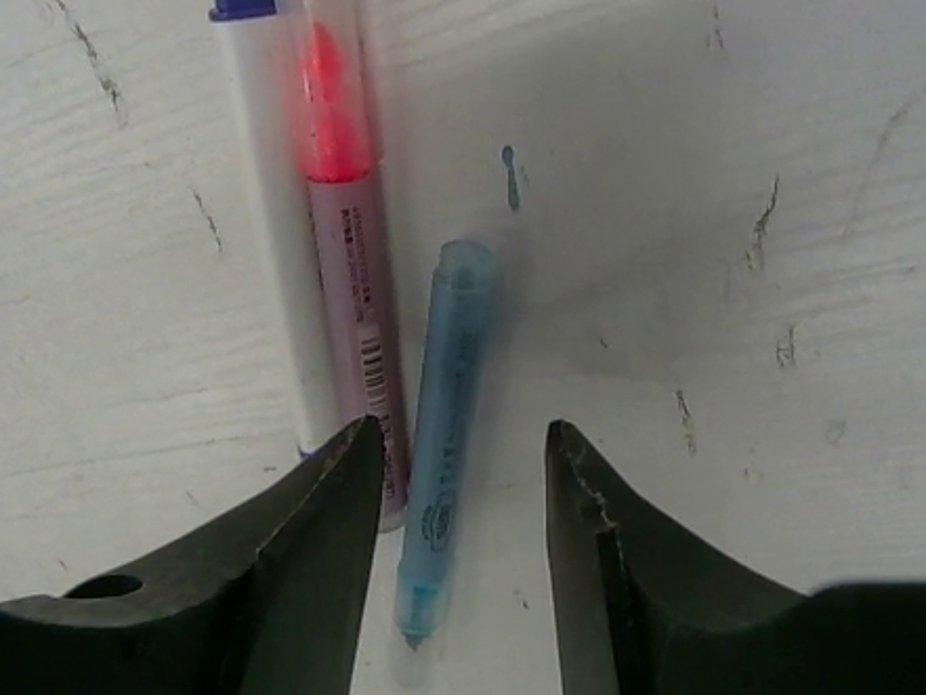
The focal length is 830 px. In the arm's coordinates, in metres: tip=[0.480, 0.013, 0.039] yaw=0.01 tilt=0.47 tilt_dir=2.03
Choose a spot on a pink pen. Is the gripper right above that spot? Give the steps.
Pink pen: at (324, 85)
Where the gripper would land: (489, 383)
Gap right in the image ≈ -0.026 m
Gap up in the image ≈ 0.059 m
Image right, in the arm's axes = (cos(yaw), sin(yaw)) = (cos(0.01), sin(0.01)) = (1.000, 0.010)
Image up, in the arm's axes = (-sin(yaw), cos(yaw)) = (-0.010, 1.000)
Move = gap right × image right + gap up × image up = -0.026 × (1.000, 0.010) + 0.059 × (-0.010, 1.000) = (-0.027, 0.059) m
Target = tip + move = (0.480, 0.013) + (-0.027, 0.059) = (0.453, 0.072) m
Distance to move = √((-0.027)² + 0.059²) = 0.065 m
Lined up (within 0.02 m)? 0.065 ≥ 0.02, so no
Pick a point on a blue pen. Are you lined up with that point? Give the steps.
Blue pen: at (465, 284)
Where the gripper would land: (489, 383)
Gap right in the image ≈ -0.003 m
Gap up in the image ≈ 0.023 m
Image right, in the arm's axes = (cos(yaw), sin(yaw)) = (cos(0.01), sin(0.01)) = (1.000, 0.010)
Image up, in the arm's axes = (-sin(yaw), cos(yaw)) = (-0.010, 1.000)
Move = gap right × image right + gap up × image up = -0.003 × (1.000, 0.010) + 0.023 × (-0.010, 1.000) = (-0.003, 0.023) m
Target = tip + move = (0.480, 0.013) + (-0.003, 0.023) = (0.477, 0.036) m
Distance to move = √((-0.003)² + 0.023²) = 0.023 m
Lined up (within 0.02 m)? 0.023 ≥ 0.02, so no
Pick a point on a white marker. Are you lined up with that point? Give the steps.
White marker: at (250, 34)
Where the gripper would land: (489, 383)
Gap right in the image ≈ -0.038 m
Gap up in the image ≈ 0.067 m
Image right, in the arm's axes = (cos(yaw), sin(yaw)) = (cos(0.01), sin(0.01)) = (1.000, 0.010)
Image up, in the arm's axes = (-sin(yaw), cos(yaw)) = (-0.010, 1.000)
Move = gap right × image right + gap up × image up = -0.038 × (1.000, 0.010) + 0.067 × (-0.010, 1.000) = (-0.039, 0.067) m
Target = tip + move = (0.480, 0.013) + (-0.039, 0.067) = (0.441, 0.080) m
Distance to move = √((-0.039)² + 0.067²) = 0.078 m
Lined up (within 0.02 m)? 0.078 ≥ 0.02, so no
